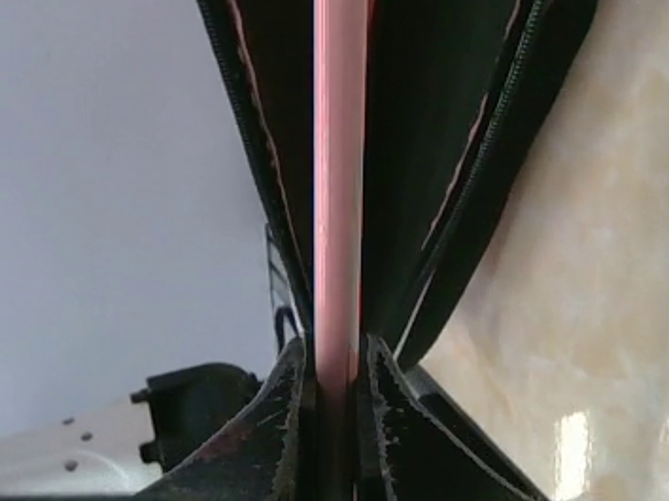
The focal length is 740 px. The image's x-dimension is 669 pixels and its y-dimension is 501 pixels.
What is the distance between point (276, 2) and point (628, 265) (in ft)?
0.494

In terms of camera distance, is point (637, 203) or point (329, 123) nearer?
point (329, 123)

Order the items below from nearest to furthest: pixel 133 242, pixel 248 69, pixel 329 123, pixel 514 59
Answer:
pixel 329 123, pixel 248 69, pixel 514 59, pixel 133 242

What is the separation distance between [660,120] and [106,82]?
0.552 meters

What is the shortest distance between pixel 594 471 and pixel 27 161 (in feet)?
1.845

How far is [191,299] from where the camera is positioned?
2.497 ft

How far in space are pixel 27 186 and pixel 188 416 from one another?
0.341 m

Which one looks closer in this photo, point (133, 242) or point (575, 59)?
point (575, 59)

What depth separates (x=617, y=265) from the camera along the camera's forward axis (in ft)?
0.821

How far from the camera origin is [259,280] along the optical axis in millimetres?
780

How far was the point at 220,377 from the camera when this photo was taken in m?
0.462

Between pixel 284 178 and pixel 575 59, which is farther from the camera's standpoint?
pixel 575 59

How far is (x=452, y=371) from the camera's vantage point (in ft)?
1.289

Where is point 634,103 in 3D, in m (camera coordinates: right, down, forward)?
(0.095, -0.047, 0.230)

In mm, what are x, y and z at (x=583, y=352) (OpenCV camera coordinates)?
(95, 39, 278)

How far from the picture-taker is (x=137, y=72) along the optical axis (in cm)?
67.4

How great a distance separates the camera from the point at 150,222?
2.369 feet

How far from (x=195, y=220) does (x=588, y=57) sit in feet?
1.766

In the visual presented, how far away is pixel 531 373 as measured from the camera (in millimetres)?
315

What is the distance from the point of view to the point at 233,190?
738 mm

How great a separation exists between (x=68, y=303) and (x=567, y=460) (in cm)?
55.1

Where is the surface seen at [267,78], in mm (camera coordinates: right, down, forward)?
(-15, -39, 167)

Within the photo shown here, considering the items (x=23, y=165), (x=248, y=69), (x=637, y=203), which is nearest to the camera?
(x=248, y=69)
